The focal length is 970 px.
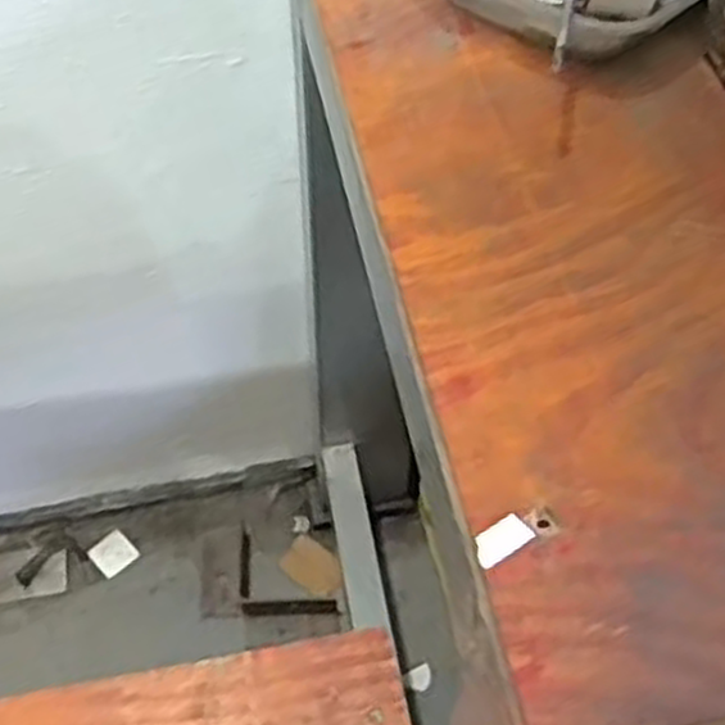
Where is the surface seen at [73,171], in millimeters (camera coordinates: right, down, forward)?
(-219, -145, 714)

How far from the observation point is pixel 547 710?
11.23 inches

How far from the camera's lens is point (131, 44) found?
636 millimetres

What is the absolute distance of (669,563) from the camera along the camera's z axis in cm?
31.1

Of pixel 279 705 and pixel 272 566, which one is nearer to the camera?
pixel 279 705

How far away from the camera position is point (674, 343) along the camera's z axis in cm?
35.9

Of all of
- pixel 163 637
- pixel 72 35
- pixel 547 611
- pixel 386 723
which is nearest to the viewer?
pixel 547 611

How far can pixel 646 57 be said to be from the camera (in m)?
0.46

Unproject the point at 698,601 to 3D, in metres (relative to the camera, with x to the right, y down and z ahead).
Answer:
(0.101, 0.071, 0.305)

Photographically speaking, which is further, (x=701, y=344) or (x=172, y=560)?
(x=172, y=560)

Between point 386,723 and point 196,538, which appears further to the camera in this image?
point 196,538

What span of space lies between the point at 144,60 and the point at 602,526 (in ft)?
1.57

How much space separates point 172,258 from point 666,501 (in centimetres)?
59.4

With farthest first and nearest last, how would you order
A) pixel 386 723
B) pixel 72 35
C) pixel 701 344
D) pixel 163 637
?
1. pixel 163 637
2. pixel 72 35
3. pixel 386 723
4. pixel 701 344

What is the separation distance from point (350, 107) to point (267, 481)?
2.512ft

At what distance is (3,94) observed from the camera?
64.4 centimetres

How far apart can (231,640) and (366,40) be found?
754 mm

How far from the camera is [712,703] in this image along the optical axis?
286 mm

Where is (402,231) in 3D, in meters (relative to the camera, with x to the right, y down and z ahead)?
(0.016, -0.054, 0.392)

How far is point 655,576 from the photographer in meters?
0.31

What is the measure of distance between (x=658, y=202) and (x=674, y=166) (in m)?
0.03

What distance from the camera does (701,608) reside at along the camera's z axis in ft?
0.99

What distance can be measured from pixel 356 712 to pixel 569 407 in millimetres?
242
